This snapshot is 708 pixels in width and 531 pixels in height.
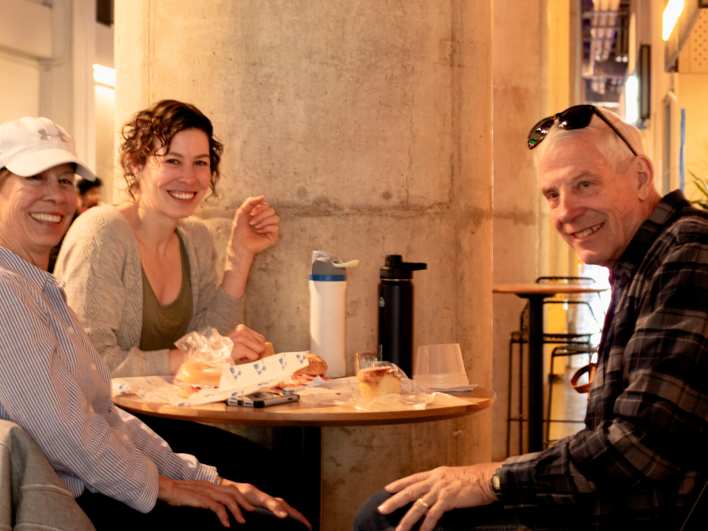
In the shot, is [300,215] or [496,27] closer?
[300,215]

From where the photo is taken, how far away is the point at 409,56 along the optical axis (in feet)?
8.92

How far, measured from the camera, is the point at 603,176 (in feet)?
5.04

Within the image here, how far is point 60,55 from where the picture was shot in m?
10.3

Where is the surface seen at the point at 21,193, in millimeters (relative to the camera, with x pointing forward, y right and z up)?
(1700, -759, 165)

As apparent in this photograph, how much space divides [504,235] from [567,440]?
3.98m

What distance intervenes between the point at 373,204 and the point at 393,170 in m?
0.14

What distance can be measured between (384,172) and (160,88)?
929 millimetres

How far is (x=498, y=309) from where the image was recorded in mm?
5168

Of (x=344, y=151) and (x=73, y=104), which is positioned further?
(x=73, y=104)

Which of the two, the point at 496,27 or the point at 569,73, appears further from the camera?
the point at 569,73

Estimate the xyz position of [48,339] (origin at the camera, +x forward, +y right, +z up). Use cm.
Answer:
(154, -63, -15)

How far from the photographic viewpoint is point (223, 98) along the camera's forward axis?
2756mm

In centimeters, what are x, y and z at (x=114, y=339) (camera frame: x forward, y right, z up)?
(230, -74, -23)

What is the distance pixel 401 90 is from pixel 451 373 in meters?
1.10

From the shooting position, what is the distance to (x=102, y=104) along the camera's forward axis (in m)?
11.3

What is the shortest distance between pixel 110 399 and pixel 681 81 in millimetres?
9717

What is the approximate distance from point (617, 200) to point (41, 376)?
1221 millimetres

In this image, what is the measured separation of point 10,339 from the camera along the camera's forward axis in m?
1.48

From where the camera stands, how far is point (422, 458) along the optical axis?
282 cm

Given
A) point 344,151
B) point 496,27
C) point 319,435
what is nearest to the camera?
point 319,435

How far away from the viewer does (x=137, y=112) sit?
281 cm

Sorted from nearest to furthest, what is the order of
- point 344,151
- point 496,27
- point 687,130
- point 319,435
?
1. point 319,435
2. point 344,151
3. point 496,27
4. point 687,130
